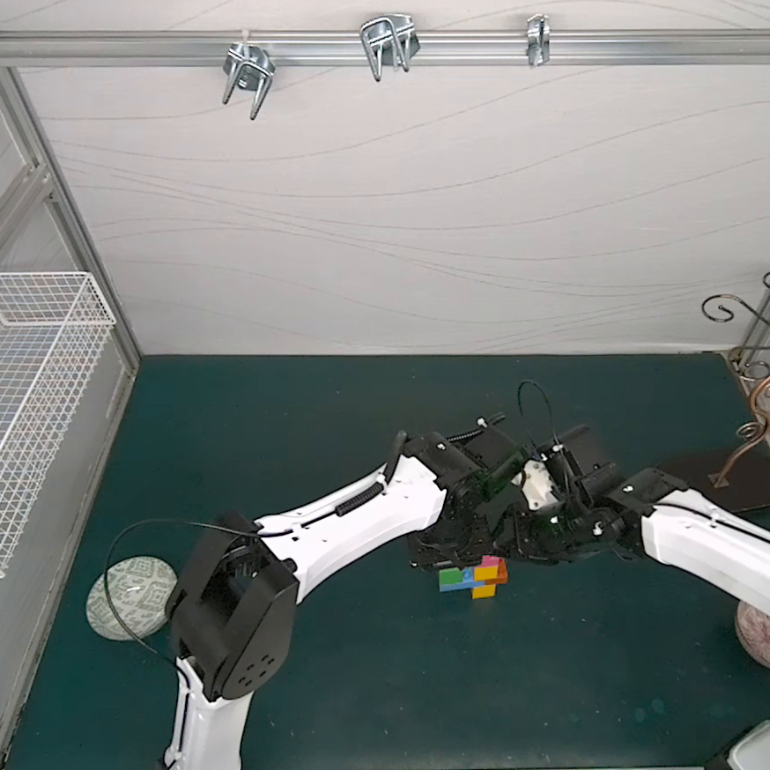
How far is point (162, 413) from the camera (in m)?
1.164
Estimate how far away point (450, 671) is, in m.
0.868
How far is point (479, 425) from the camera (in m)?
0.730
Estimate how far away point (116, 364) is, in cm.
123.4
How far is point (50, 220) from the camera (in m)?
1.000
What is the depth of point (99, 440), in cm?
115.9
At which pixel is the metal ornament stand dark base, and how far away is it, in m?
(726, 477), 1.029 m
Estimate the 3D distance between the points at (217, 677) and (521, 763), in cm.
47.0
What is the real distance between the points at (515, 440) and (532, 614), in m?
0.341
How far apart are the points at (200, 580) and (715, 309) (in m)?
0.711
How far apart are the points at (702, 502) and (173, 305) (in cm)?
95.4
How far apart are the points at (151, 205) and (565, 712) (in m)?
0.954
